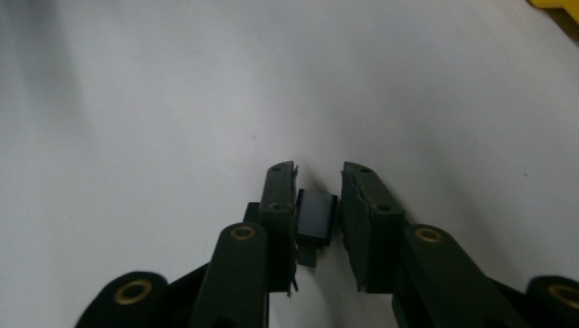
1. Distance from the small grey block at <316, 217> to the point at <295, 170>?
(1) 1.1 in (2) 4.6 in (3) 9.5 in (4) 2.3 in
(1) 1.1 in
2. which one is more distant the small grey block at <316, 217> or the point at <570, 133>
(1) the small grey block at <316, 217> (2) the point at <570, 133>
(2) the point at <570, 133>
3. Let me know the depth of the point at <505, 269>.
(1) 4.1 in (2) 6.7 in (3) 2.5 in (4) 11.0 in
(1) 4.1 in
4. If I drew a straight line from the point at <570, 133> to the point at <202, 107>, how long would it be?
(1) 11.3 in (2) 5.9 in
(2) 5.9 in
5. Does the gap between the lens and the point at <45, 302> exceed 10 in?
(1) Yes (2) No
(2) No
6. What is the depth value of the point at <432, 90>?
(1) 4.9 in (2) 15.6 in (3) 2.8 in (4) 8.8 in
(1) 4.9 in
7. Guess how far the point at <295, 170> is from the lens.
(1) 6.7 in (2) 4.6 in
(2) 4.6 in
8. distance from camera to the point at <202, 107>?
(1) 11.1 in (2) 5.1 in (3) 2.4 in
(2) 5.1 in
